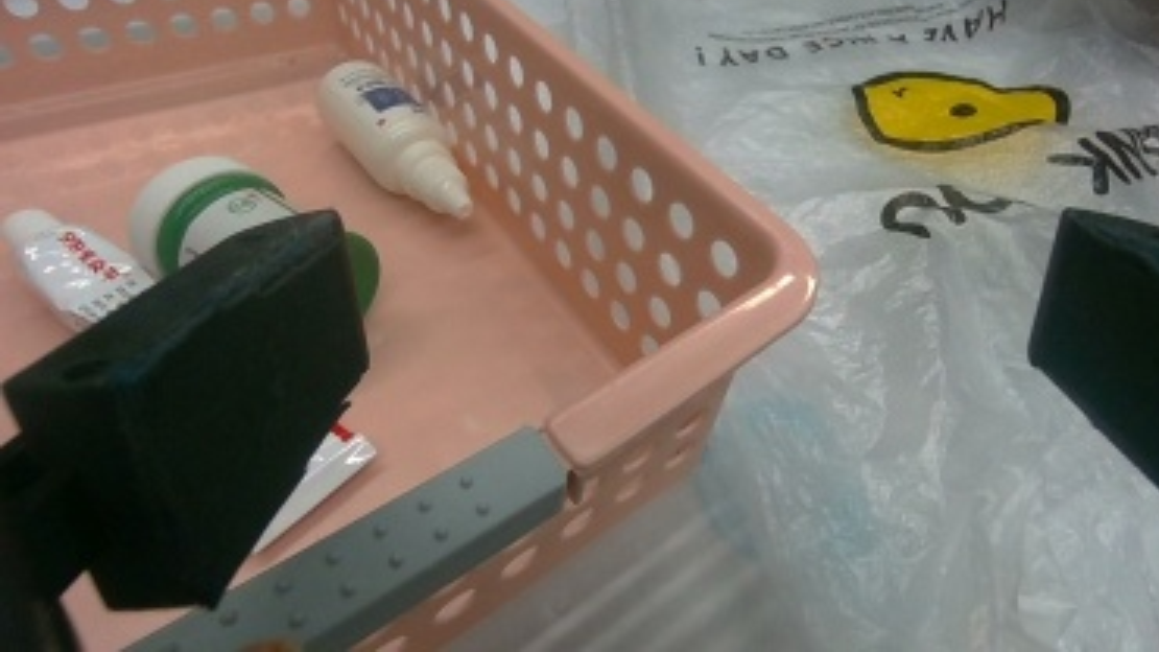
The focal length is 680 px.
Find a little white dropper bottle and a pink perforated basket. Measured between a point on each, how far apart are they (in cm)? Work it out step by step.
Little white dropper bottle: pixel (383, 126), depth: about 23.4 cm
Pink perforated basket: pixel (574, 315), depth: about 22.0 cm
Gap in the image plane: about 9.3 cm
Depth gap = 23.4 - 22.0 = 1.4 cm
Total distance = sqrt(gap in the image plane^2 + depth gap^2) = sqrt(9.3^2 + 1.4^2) = 9.4 cm
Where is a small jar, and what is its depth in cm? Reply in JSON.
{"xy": [208, 199], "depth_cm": 18.4}
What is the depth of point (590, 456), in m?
0.100
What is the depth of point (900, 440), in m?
0.209
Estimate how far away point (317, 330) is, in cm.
7.4
